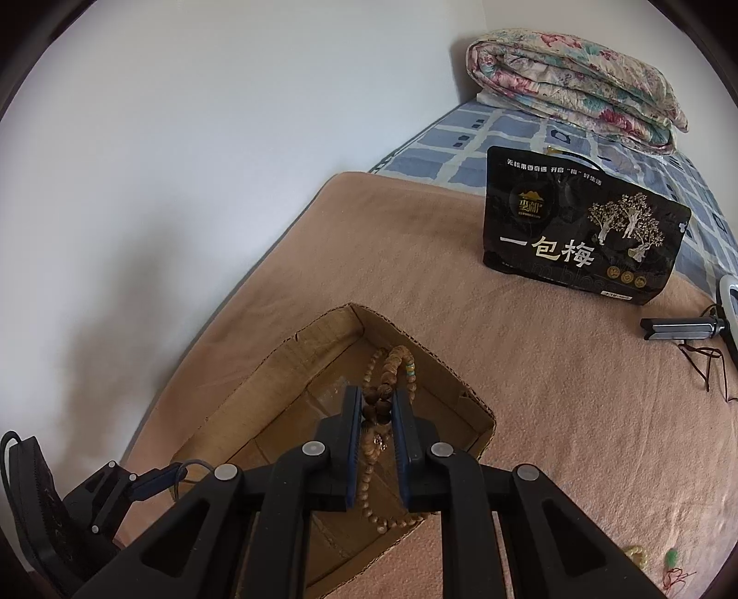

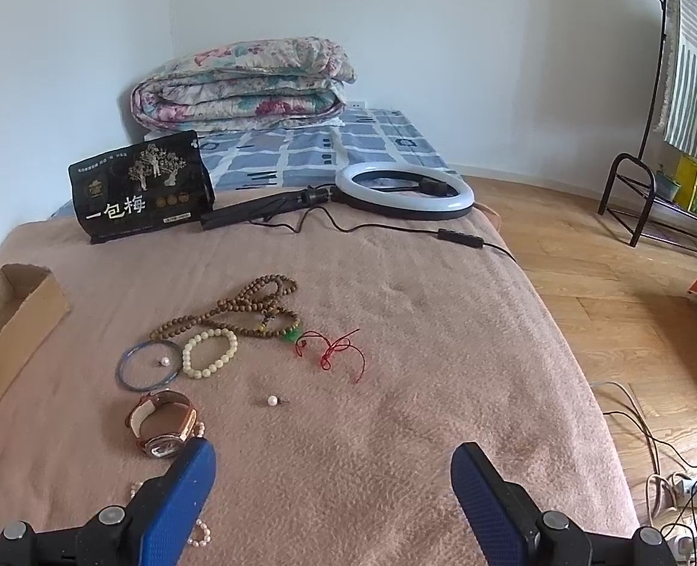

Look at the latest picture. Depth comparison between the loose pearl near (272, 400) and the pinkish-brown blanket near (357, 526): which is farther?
loose pearl

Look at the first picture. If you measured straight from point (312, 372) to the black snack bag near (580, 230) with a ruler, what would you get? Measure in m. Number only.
0.311

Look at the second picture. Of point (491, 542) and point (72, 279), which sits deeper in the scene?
point (72, 279)

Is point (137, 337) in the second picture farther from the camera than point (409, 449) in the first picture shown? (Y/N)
Y

